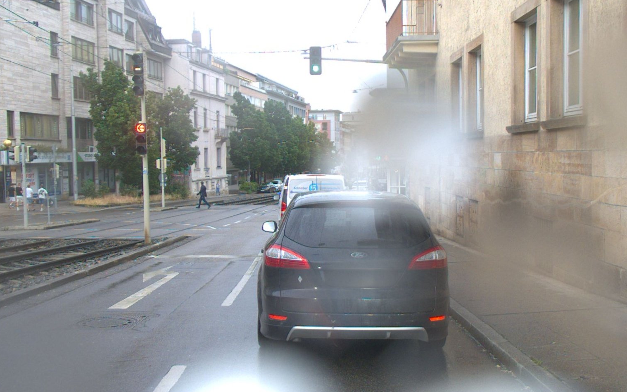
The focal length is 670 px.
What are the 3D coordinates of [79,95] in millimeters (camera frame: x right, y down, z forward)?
(-19624, -8070, 56407)

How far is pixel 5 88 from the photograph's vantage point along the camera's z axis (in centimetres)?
4734

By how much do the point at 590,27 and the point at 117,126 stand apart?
50033mm

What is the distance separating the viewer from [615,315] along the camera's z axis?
23.0 feet

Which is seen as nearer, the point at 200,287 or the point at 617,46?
the point at 617,46

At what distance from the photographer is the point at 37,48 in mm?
51193

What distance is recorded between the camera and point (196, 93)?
241 feet

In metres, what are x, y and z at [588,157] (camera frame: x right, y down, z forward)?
(3.62, -0.49, 8.68)

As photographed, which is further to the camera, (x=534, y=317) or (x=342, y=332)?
(x=534, y=317)

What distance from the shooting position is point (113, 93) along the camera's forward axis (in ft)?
175

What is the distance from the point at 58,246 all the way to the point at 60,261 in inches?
240

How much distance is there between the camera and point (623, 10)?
762cm

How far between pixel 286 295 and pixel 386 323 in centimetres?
87

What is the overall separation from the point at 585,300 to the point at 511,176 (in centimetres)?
436

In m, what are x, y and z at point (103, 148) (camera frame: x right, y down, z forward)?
(-16.88, -3.61, 54.15)

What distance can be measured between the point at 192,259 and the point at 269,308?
933 centimetres

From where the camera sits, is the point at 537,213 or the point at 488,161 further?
the point at 488,161

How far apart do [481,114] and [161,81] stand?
6013 centimetres

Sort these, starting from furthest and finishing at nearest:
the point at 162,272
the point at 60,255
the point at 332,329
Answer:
the point at 60,255, the point at 162,272, the point at 332,329

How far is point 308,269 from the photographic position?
17.9ft

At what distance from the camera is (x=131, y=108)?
175 feet

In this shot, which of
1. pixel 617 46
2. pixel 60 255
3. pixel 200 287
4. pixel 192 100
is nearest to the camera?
pixel 617 46

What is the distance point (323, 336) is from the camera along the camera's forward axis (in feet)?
18.2
